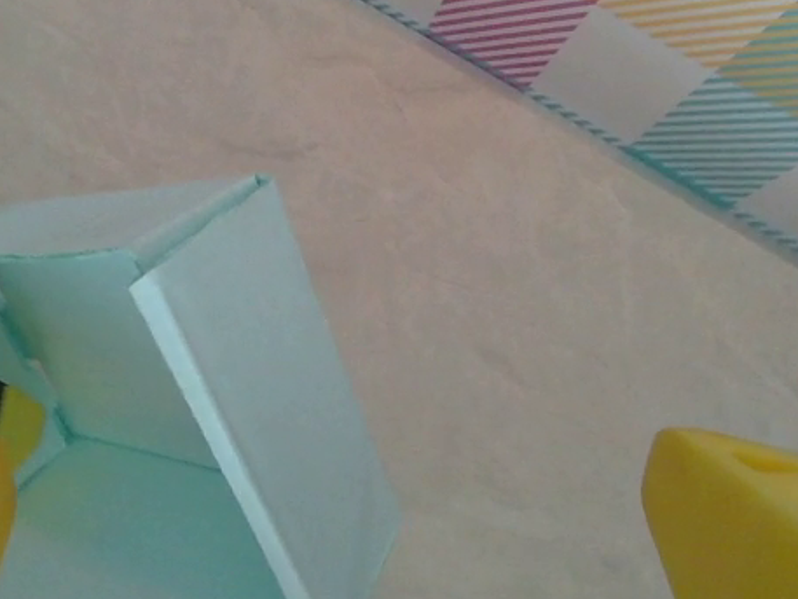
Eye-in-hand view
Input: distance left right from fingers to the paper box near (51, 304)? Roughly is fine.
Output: 0.09 metres left
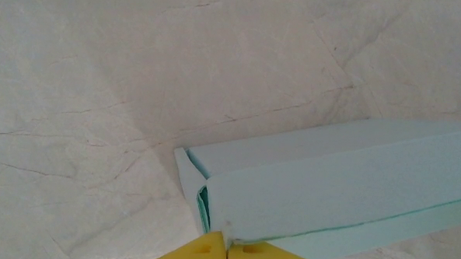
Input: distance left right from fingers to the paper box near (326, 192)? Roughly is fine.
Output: 0.03 metres right
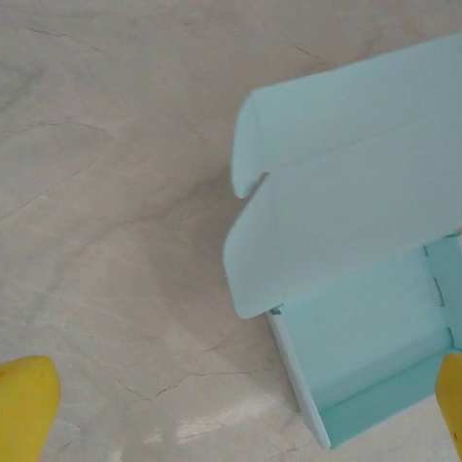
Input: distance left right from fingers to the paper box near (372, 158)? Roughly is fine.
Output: 0.07 metres right
